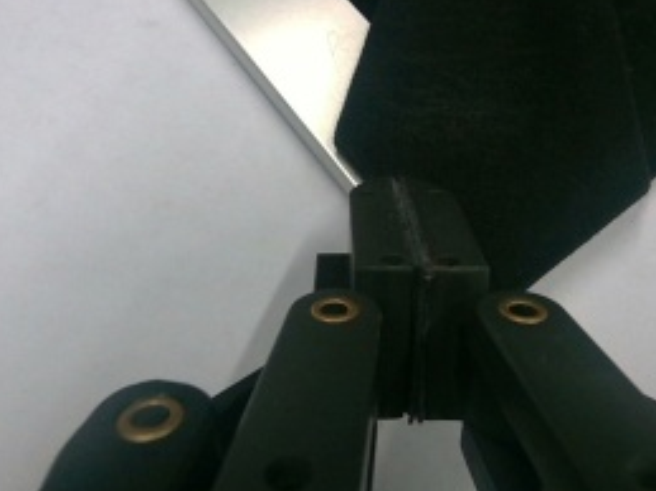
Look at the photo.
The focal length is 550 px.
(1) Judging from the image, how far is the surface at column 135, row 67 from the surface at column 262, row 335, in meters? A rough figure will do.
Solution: 0.07 meters.
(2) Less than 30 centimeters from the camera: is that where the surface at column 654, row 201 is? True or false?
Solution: True.
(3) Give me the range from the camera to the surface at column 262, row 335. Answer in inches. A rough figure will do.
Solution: 4 inches.
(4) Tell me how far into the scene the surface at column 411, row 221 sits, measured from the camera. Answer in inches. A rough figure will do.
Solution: 4 inches.
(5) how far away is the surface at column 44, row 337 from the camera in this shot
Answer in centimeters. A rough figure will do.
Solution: 10 centimeters.
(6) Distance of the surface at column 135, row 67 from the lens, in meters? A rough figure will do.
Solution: 0.13 meters.
